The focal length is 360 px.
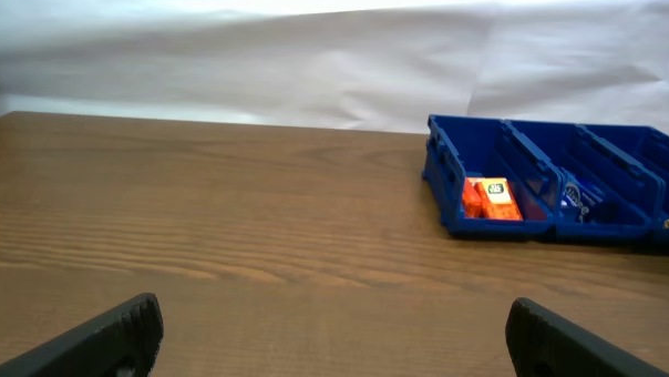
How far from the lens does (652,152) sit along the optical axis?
462 mm

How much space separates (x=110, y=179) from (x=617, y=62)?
2.445 feet

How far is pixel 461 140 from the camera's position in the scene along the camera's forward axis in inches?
19.07

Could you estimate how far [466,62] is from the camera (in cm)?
55.0

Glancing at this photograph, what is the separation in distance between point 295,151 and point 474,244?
28.6cm

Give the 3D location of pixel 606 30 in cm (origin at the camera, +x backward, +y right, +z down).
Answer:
(-52.4, 39.5, -22.9)

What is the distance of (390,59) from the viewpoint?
1.809ft

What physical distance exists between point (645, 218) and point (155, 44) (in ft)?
2.190

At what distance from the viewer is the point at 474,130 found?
47.7 cm

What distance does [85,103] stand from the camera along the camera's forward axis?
60.2 cm

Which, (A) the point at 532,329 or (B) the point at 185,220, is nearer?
(A) the point at 532,329

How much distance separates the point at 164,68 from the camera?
569 millimetres

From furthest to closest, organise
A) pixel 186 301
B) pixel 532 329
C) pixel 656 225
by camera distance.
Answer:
pixel 656 225, pixel 186 301, pixel 532 329

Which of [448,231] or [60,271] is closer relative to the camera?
[60,271]

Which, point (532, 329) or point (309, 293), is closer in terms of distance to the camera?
point (532, 329)

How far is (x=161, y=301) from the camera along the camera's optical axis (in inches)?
11.68

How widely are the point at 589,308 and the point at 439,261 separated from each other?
13.1cm

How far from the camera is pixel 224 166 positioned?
490mm

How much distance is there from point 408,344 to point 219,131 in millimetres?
446

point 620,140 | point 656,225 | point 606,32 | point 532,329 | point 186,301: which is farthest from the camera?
point 606,32

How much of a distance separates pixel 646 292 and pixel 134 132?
0.676m

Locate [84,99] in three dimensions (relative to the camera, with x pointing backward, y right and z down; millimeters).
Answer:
(-597, -426, -152)

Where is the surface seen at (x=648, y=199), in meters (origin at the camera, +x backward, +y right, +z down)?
(-0.361, 0.312, 0.011)
